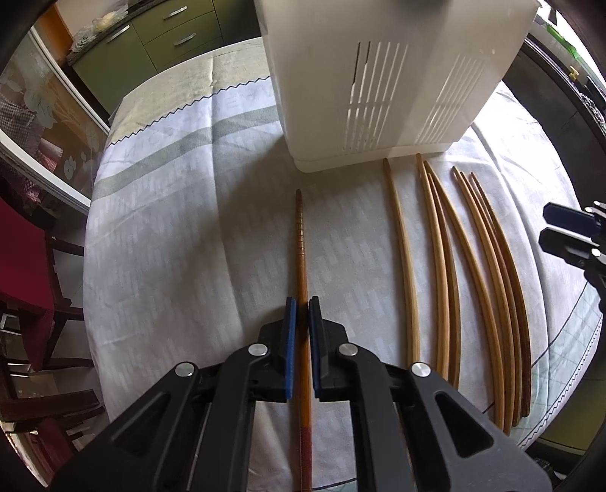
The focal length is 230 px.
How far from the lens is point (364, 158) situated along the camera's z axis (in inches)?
5.74

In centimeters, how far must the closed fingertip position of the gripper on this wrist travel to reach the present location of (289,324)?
3.4

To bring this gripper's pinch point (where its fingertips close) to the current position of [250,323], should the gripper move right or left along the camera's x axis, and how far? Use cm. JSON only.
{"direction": "left", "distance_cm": 2.9}

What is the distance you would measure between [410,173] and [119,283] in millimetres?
233

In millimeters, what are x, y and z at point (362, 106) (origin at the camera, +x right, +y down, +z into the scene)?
(30, -69, 96)

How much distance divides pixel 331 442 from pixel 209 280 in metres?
0.13

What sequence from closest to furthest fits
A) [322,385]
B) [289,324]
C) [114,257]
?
1. [322,385]
2. [289,324]
3. [114,257]

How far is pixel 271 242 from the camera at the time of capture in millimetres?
141

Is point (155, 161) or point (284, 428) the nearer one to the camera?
point (284, 428)

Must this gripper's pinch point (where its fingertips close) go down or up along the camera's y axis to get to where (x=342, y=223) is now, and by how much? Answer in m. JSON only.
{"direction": "up", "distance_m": 0.050}

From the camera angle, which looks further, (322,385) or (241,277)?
(241,277)

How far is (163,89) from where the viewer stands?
0.666 ft

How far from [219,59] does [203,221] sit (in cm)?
23.3

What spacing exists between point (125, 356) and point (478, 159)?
13.00 inches

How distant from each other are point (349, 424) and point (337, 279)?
9.1cm

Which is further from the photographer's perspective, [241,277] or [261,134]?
[261,134]

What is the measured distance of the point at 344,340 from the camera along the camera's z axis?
8.6 centimetres

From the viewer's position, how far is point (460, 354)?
0.11 meters

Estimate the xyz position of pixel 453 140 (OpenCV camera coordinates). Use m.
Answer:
(0.116, -0.082, 0.135)

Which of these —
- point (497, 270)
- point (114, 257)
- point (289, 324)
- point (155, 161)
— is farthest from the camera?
point (155, 161)

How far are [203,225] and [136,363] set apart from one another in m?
0.12

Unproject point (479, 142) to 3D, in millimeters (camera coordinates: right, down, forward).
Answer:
(171, -102, 157)

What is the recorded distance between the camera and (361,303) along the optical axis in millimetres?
128

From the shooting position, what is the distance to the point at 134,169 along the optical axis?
0.17 meters

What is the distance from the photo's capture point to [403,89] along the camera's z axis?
8.6 cm

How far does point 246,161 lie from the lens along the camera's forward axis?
0.519ft

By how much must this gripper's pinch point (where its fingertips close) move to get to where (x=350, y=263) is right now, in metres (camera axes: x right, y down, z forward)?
(0.029, -0.026, 0.004)
